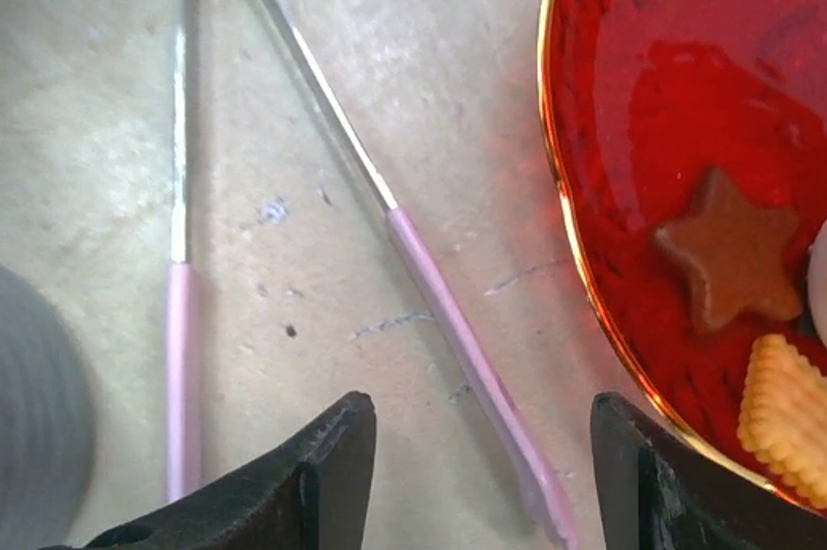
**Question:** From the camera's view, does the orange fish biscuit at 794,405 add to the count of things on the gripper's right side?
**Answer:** Yes

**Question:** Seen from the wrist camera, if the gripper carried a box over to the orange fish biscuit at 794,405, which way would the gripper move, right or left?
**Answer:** Right

